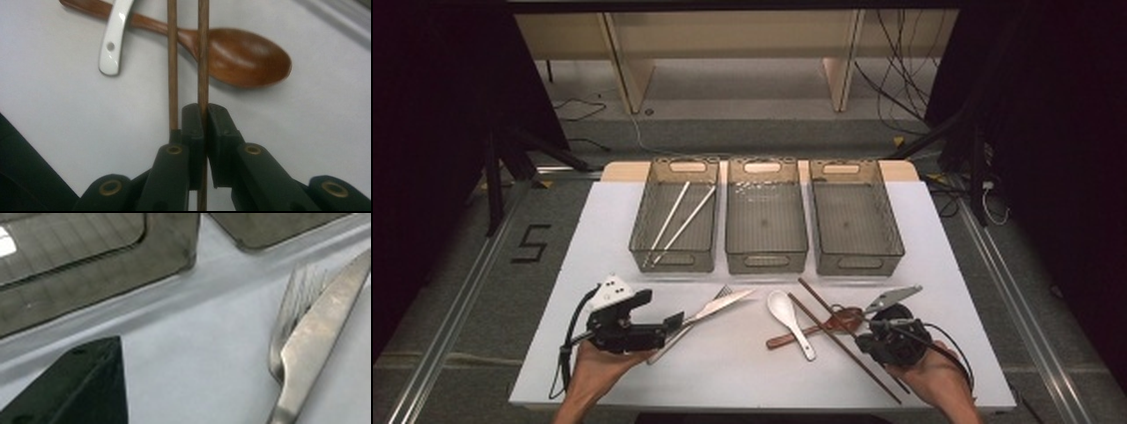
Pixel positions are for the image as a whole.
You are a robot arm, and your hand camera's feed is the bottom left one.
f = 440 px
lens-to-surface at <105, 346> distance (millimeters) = 94
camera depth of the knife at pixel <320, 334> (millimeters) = 201
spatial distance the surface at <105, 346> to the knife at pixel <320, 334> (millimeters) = 133
